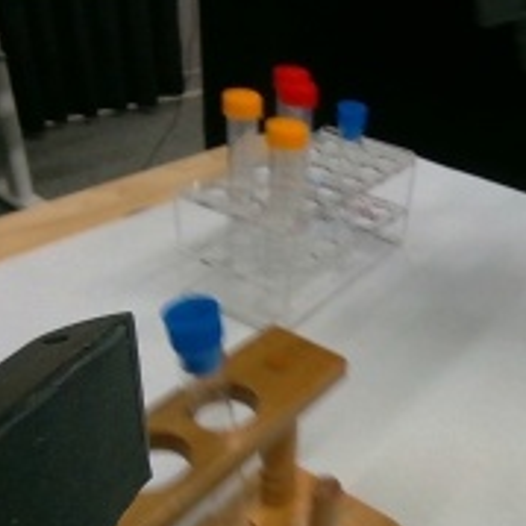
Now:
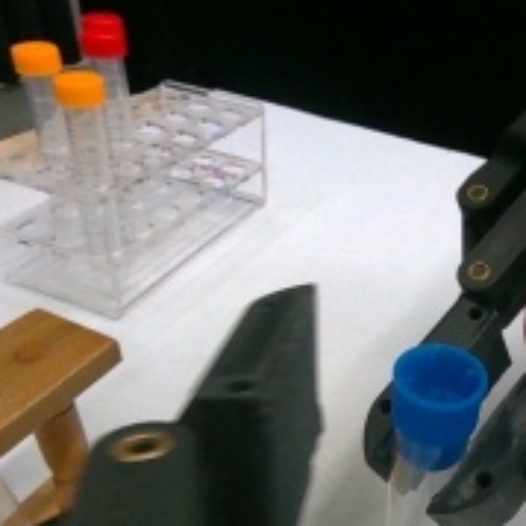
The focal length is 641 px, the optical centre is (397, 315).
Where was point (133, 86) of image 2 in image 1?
hidden
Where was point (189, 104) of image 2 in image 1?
[346, 149]
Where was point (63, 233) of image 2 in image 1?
[240, 257]
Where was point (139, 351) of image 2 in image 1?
hidden
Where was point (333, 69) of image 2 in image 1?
[436, 118]
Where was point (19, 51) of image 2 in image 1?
[228, 96]
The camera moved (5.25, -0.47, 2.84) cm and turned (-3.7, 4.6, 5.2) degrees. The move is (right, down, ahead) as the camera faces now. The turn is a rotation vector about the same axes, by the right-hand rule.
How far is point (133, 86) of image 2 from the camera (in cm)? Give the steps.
Match in image 1: hidden, so can't triangulate
Depth by eye ≈ 141.8 cm
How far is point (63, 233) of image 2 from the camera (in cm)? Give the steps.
Match in image 1: (240, 257)
Lens distortion: small
Corrected for the turn = (240, 257) rotated by (3.7, -4.6, -5.2) degrees = (176, 230)
Shift in x = 176 − 63 = 113 px
Pixels from centre = 176 − 397 = -221 px
Depth = (focal length × move right − pixels from centre × move ahead) ÷ shift = (641 × 5.25 − (-221) × 2.84) ÷ 113 = (3365.25 − (-627.64)) ÷ 113 = 3992.89 ÷ 113 = 35.3 cm
